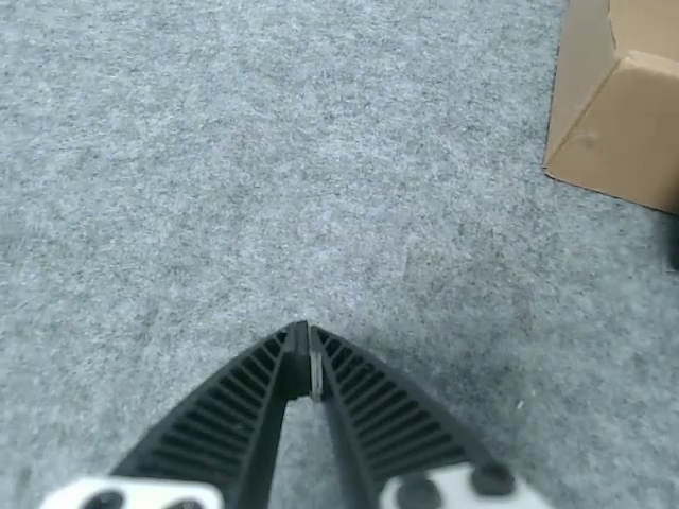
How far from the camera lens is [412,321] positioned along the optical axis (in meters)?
0.19

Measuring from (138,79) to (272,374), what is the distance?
197mm

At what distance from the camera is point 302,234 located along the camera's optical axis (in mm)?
205

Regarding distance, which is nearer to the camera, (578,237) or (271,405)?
(271,405)

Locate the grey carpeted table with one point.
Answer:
(213,159)

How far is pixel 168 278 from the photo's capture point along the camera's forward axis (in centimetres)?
19.2

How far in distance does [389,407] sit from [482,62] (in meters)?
0.23

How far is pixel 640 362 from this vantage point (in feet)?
0.62

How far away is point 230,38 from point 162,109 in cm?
6.1

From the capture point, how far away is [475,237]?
0.21 metres

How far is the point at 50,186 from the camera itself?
0.21m

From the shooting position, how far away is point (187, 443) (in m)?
0.09

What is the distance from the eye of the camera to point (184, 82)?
0.799 ft

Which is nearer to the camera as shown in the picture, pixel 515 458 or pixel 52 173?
pixel 515 458

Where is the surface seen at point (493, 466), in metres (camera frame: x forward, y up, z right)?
(0.077, -0.034, 0.025)

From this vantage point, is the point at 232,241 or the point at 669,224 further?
the point at 669,224

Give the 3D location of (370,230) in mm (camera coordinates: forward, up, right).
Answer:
(209, 10, 15)

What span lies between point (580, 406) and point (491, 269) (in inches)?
2.40
